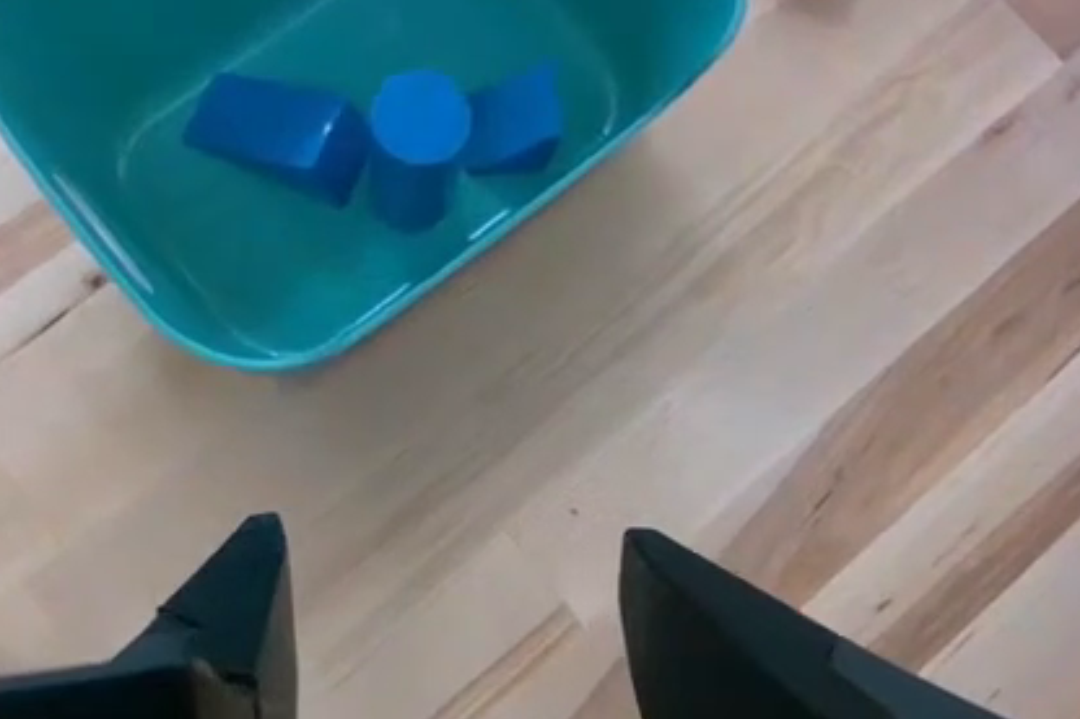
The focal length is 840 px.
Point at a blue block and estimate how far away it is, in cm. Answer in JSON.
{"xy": [279, 128], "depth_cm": 29.2}
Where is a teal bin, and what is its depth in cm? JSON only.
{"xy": [263, 273], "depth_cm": 30.3}
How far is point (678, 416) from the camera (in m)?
0.308
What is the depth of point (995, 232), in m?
0.326
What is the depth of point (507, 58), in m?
0.321
